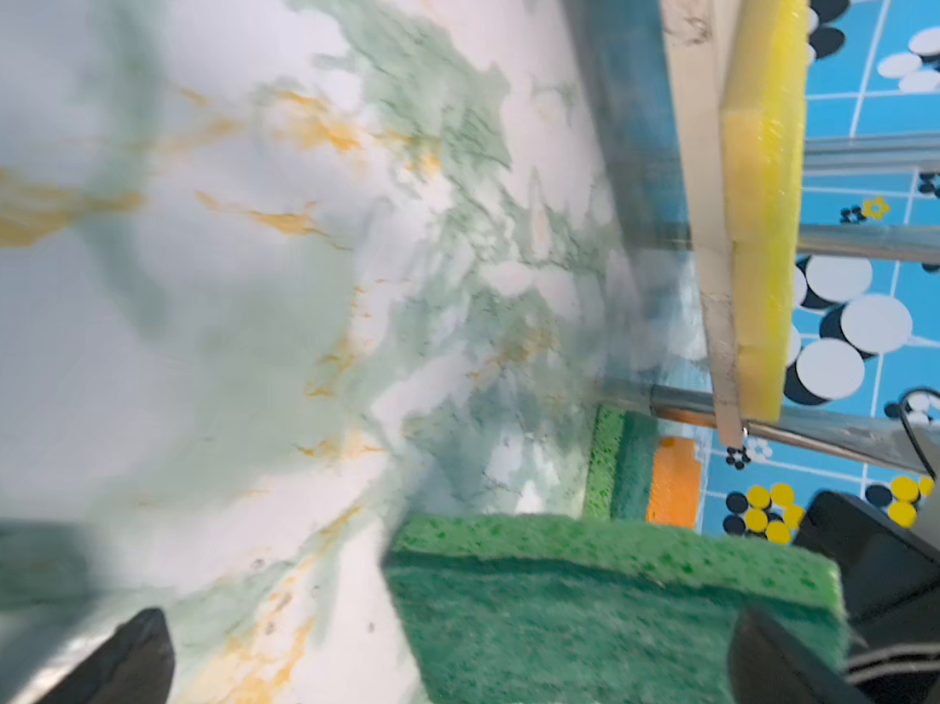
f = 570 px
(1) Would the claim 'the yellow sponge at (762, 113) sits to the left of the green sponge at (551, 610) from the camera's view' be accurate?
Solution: no
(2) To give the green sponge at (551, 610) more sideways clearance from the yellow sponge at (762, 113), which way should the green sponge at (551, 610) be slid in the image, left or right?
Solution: left
